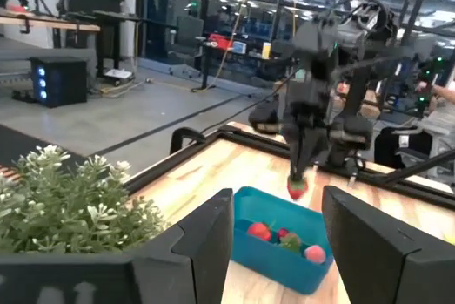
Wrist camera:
Question: In the image seen by the wrist camera, must the arm shift upward or downward to aim at the plant @ 55,212? Answer in a sentence.
Answer: Move down in the image.

Question: What left-right and up-down translation of the end effector aligns it with the small round pink toy fruit @ 314,253, leaving depth alone, in centimeters? Answer in a sentence.
Answer: Shift 9.1 cm right and 25.6 cm down.

Question: If you want to line up with the plant @ 55,212, is it a left or a right move? Answer in a sentence.
Answer: For the plant @ 55,212, it's left.

Question: Forward distance along the approach axis, fingertips to the small round pink toy fruit @ 314,253, in centimeters? Tell me briefly.
Answer: Approximately 27.4 cm.

Question: The plant @ 55,212 — how far ahead of the fingertips along the approach axis, in centimeters? Tell me briefly.
Answer: Approx. 6.3 cm.

